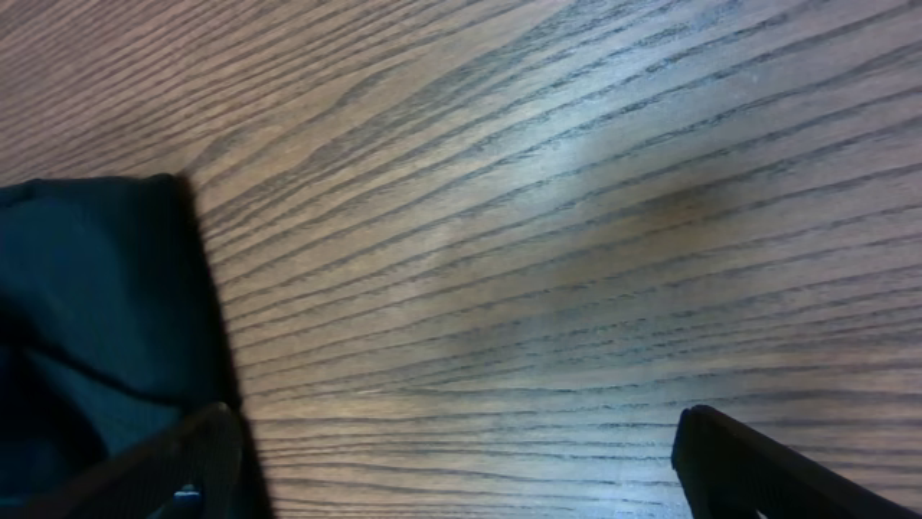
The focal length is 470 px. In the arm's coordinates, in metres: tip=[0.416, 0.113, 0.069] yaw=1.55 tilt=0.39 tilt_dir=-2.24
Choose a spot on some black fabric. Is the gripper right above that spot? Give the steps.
Black fabric: pixel (113, 351)
Going straight down, the gripper lands at: (523, 315)
Gap right in the picture ≈ -0.169 m
Gap up in the picture ≈ -0.026 m
Picture right, in the arm's axes = (cos(yaw), sin(yaw)) = (cos(1.55), sin(1.55)) = (0.021, 1.000)
Picture up, in the arm's axes = (-sin(yaw), cos(yaw)) = (-1.000, 0.021)
Move = gap right × picture right + gap up × picture up = -0.169 × (0.021, 1.000) + (-0.026) × (-1.000, 0.021) = (0.022, -0.170) m
New position = tip + move = (0.416, 0.113) + (0.022, -0.170) = (0.438, -0.057) m
Distance to move = √(0.022² + (-0.170)²) = 0.171 m
Lined up (within 0.02 m)? 0.171 ≥ 0.02, so no
